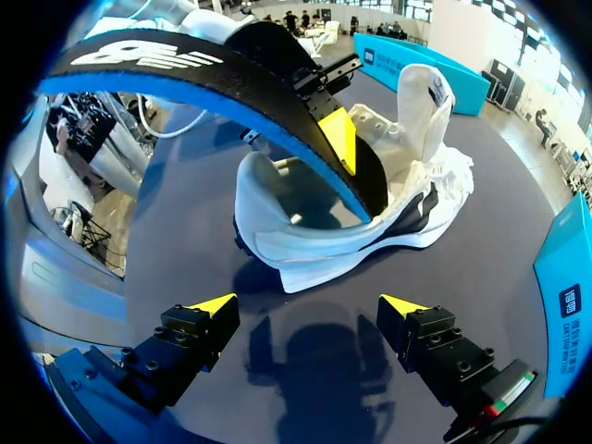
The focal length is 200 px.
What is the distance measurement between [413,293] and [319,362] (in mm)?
116

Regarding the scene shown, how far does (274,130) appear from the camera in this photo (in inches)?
2.56

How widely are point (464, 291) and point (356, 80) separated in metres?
0.566

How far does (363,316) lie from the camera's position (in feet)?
0.549

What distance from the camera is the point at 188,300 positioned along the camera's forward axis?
0.180 meters

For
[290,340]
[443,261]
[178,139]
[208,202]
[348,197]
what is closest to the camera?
[348,197]

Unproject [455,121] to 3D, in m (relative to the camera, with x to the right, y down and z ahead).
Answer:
(0.369, -0.267, 0.331)

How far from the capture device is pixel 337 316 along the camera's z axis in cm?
17.0

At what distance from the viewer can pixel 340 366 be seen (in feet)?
0.479

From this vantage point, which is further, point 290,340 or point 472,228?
point 472,228

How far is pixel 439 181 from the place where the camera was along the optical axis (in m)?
0.151

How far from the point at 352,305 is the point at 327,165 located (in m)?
0.141

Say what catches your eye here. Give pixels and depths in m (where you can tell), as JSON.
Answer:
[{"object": "shoe", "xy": [370, 227], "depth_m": 0.127}, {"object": "insole", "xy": [208, 78]}]

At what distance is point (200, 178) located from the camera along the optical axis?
26.7 cm

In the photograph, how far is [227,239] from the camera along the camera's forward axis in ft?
0.705

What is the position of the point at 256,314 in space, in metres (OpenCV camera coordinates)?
(-0.052, 0.085, 0.174)

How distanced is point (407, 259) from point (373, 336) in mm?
89

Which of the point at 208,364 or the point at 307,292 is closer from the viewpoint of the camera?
the point at 208,364
